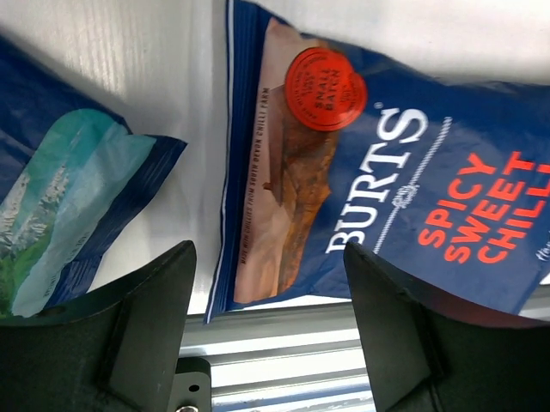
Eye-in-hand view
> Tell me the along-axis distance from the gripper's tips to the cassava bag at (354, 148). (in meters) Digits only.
0.019
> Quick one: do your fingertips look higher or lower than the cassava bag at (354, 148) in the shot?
lower
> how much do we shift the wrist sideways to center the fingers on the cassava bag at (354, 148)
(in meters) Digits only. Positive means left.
-0.032
